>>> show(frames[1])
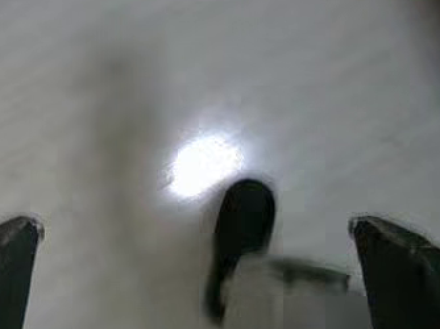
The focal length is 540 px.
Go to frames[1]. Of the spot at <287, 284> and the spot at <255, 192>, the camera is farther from the spot at <255, 192>.
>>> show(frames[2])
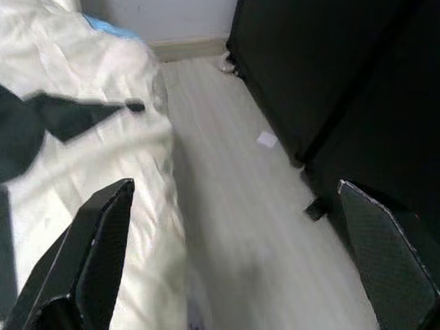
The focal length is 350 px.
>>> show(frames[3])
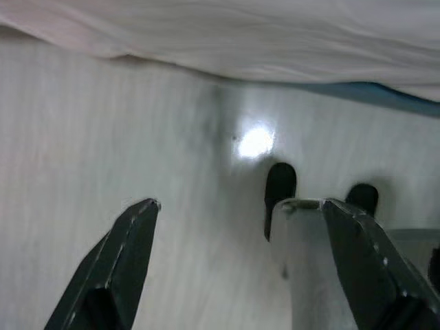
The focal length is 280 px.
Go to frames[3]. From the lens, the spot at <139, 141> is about 671 mm away.
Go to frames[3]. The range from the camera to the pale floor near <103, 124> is 683 mm.
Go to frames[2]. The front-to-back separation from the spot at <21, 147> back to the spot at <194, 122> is 765 mm.
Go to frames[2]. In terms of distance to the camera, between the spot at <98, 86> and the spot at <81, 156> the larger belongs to the spot at <98, 86>.
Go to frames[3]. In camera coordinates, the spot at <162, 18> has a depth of 295 mm.
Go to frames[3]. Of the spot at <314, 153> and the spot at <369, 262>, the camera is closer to the spot at <369, 262>.
